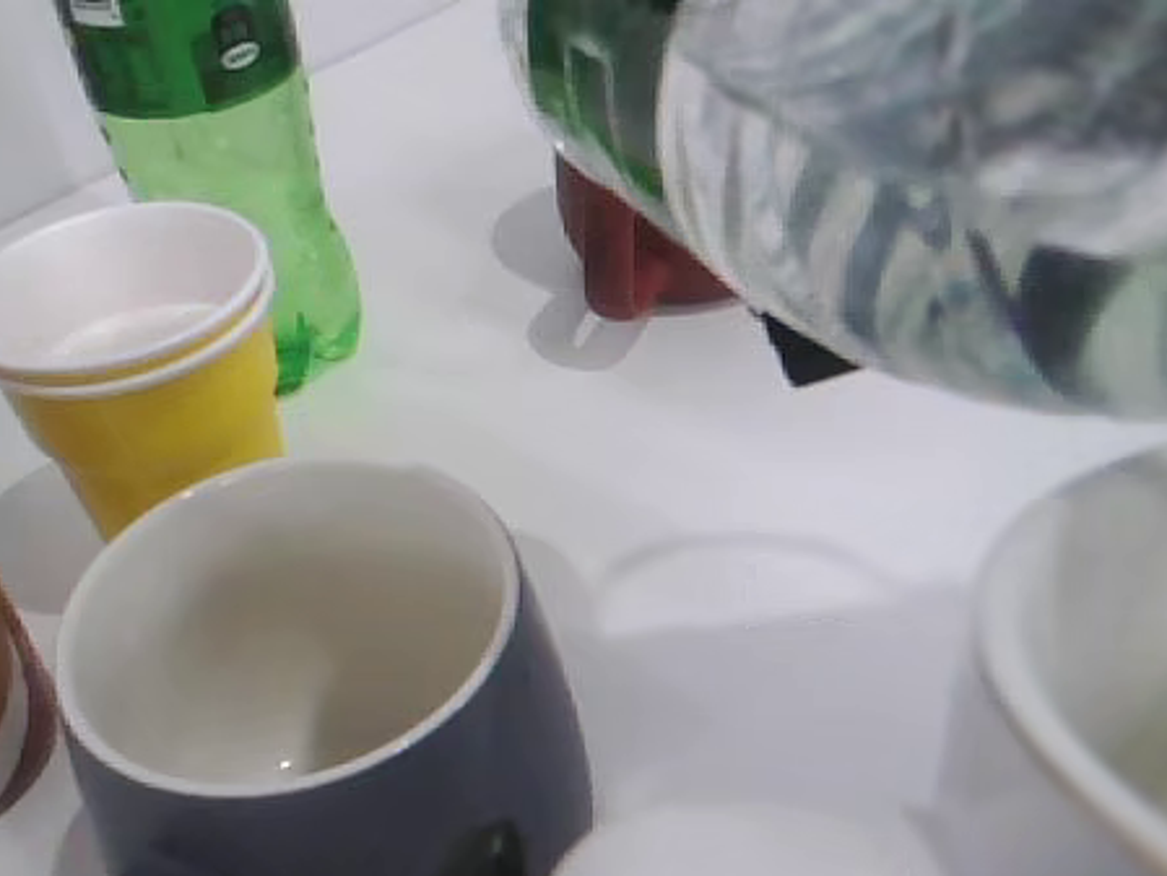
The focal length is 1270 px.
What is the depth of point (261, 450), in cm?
31.4
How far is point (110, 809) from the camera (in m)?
0.195
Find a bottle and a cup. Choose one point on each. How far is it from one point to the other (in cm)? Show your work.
Bottle: at (196, 84), depth ≈ 33.5 cm
Cup: at (110, 365), depth ≈ 27.2 cm
Difference across the image ≈ 8.4 cm
Depth difference = 33.5 − 27.2 = 6.3 cm
Straight-line distance = √(difference across the image² + depth difference²) = √(8.4² + 6.3²) = 10.5 cm
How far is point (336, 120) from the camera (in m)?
0.543
